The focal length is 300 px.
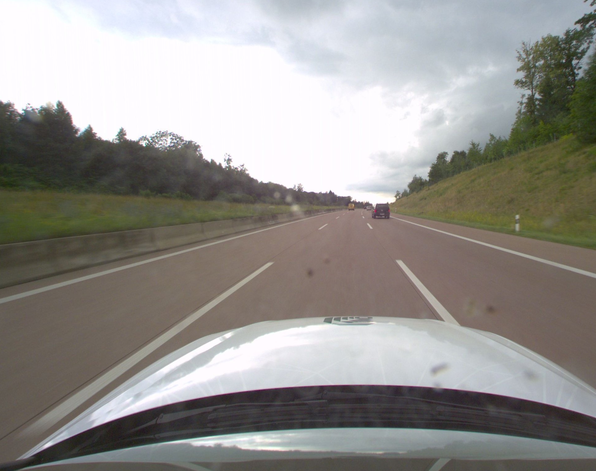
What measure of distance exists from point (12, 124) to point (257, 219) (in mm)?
54123

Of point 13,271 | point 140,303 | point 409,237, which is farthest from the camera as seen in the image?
point 409,237

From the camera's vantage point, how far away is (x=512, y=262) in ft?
23.4

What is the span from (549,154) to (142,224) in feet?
142

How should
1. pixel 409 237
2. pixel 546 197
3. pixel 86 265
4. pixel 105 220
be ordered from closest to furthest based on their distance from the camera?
pixel 86 265 < pixel 105 220 < pixel 409 237 < pixel 546 197

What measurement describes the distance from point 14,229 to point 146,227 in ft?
12.0

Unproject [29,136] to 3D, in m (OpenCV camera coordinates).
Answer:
(-41.80, -15.96, 53.58)

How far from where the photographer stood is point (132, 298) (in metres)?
5.74

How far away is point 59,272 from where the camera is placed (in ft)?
26.5

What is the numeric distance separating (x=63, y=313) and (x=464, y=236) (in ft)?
45.1

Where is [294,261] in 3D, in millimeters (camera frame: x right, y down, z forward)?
(-27, 676, 8470)

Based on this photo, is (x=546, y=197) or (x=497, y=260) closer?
(x=497, y=260)

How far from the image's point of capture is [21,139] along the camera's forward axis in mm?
52519

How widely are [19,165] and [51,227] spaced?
179 ft

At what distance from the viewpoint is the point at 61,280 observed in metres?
7.37

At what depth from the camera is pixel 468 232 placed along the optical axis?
14626 mm

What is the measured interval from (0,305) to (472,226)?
2108cm

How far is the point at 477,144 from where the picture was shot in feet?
178

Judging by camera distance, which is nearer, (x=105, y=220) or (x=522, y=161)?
(x=105, y=220)

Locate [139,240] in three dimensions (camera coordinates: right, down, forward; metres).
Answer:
(-5.05, 0.10, 10.89)

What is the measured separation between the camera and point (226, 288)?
5.97m

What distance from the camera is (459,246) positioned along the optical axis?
10166mm

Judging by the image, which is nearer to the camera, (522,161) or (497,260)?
(497,260)
